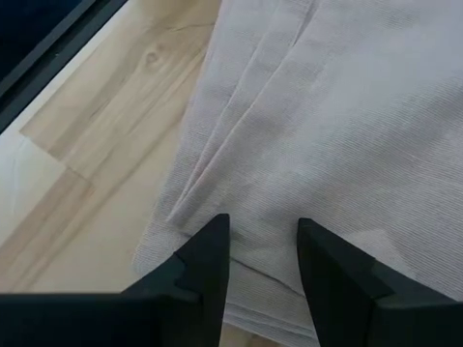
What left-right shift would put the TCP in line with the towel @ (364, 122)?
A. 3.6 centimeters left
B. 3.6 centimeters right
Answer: B
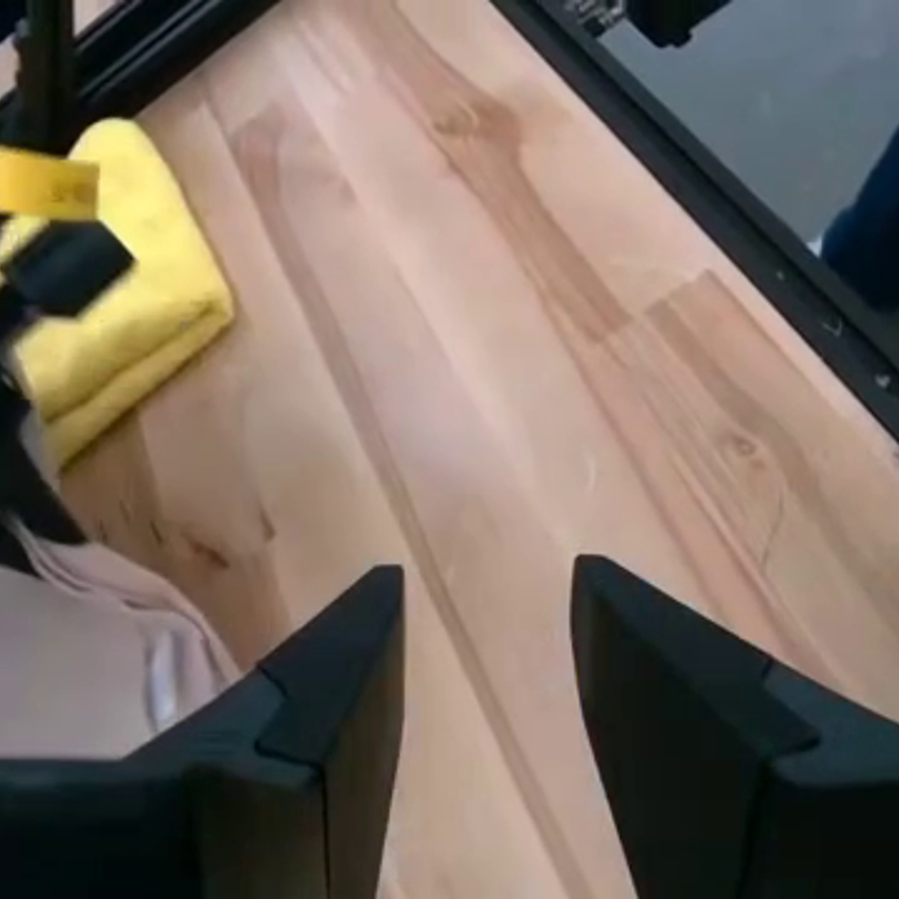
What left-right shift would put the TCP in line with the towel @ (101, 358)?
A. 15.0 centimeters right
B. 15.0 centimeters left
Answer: B
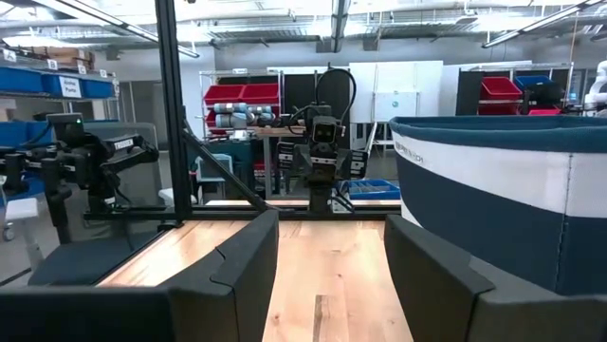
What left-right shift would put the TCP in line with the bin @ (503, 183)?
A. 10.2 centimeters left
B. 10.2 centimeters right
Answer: B
